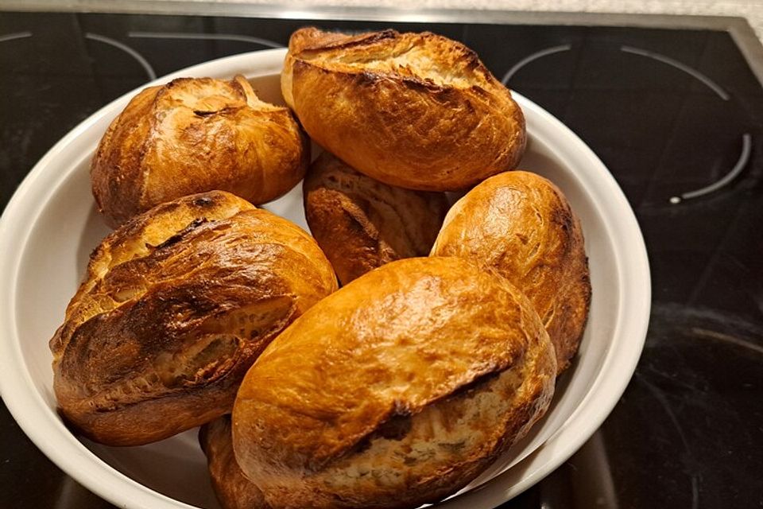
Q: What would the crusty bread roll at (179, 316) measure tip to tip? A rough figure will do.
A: 12 cm
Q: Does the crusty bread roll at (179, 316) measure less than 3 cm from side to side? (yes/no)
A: no
